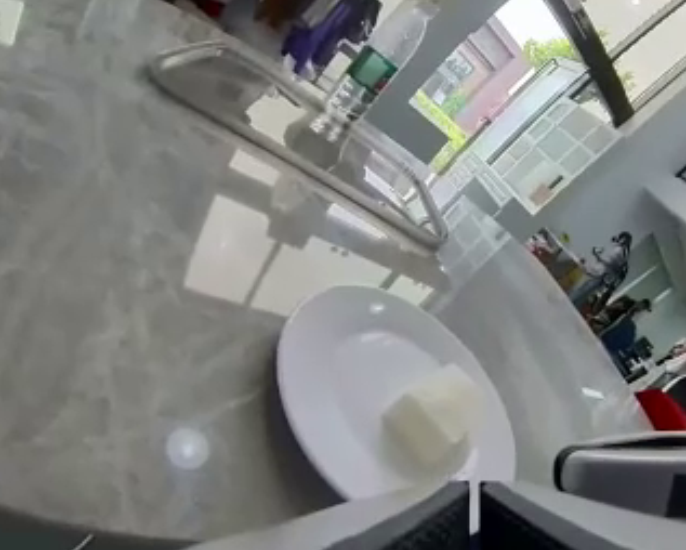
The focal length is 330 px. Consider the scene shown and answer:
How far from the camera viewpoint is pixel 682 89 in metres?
2.468

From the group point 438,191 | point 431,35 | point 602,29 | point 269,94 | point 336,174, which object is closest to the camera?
point 336,174

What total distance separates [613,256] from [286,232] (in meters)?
4.617

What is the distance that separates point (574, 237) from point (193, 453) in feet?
17.174

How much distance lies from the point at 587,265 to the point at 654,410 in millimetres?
3609

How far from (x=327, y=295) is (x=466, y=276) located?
244 mm

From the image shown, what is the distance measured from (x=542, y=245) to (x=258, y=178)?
411.6 cm

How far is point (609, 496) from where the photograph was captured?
0.083 metres

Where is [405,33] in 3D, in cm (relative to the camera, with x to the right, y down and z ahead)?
(6.7, -36.6, 44.2)

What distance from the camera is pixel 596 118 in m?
2.357

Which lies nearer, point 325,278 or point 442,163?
point 325,278

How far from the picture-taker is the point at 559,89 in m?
2.977

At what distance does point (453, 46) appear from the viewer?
4.975 ft

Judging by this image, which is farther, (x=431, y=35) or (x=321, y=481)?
(x=431, y=35)

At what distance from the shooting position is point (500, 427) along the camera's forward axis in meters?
0.179

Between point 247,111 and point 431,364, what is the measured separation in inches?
11.91

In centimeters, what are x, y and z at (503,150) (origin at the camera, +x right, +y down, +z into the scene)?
(172.0, -149.0, 333.1)

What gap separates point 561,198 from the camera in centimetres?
255.6

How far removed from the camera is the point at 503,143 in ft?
11.202

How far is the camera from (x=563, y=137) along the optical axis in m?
2.628

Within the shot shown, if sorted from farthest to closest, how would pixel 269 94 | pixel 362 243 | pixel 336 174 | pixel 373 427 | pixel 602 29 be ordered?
pixel 602 29
pixel 269 94
pixel 336 174
pixel 362 243
pixel 373 427

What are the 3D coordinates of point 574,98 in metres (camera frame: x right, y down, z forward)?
(2.607, -2.317, 3.099)
